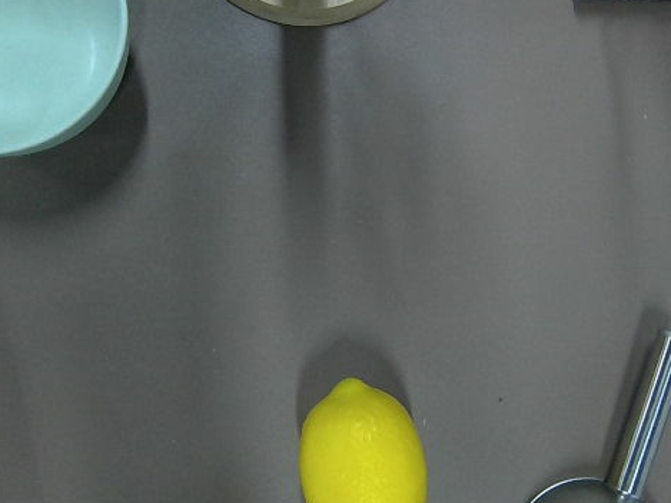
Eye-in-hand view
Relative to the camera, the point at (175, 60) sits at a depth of 387 millimeters.
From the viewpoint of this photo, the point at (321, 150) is 386 millimeters away.
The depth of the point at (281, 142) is 385 millimeters.
